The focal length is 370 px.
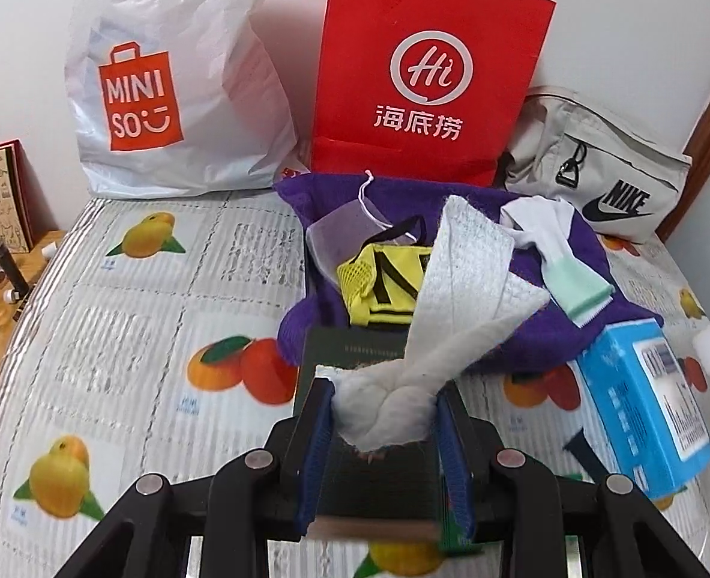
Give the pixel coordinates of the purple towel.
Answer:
(544, 340)

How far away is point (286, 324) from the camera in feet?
0.811

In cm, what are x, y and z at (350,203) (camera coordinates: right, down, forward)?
(-0.5, -8.2, 34.8)

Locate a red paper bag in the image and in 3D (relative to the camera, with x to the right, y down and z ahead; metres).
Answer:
[424, 77], at (0.067, -0.217, 0.328)

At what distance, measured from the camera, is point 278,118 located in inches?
13.84

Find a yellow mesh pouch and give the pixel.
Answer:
(382,287)

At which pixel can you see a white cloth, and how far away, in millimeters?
(449, 311), 120 millimeters

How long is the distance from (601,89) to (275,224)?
1.761 feet

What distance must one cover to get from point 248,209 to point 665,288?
1.927 feet

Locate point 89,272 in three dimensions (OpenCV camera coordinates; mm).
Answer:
(-255, -17, 287)

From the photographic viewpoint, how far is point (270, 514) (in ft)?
0.209

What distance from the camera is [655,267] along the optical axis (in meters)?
0.443

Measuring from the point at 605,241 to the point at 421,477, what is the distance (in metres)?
0.475

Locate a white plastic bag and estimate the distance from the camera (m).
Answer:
(172,46), 0.220 m

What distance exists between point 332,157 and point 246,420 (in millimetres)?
304

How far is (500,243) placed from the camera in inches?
4.89

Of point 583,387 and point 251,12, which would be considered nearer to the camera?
point 251,12

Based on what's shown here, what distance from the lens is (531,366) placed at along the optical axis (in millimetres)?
278

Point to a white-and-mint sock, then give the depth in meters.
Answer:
(562, 262), 0.339 meters

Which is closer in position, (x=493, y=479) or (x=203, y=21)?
(x=493, y=479)

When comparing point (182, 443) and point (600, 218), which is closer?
point (182, 443)

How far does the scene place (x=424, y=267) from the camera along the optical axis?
1.025 ft

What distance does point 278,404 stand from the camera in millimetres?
242
